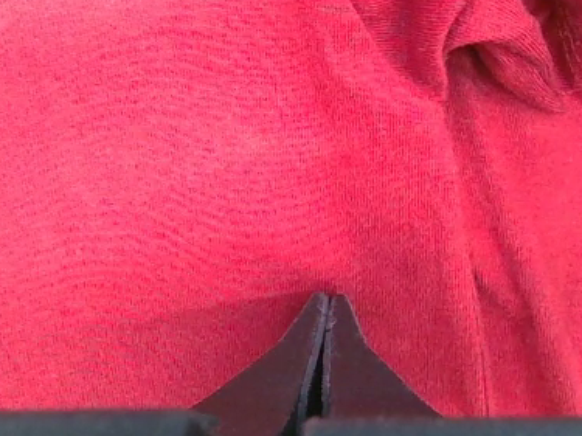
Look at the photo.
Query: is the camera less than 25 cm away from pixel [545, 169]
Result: Yes
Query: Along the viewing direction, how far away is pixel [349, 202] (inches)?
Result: 5.4 in
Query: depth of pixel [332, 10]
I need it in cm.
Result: 12.7 cm
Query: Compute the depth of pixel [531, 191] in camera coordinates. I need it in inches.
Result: 6.0 in
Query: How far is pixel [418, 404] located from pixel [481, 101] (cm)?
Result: 8.8 cm
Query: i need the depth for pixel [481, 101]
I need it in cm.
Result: 14.4 cm
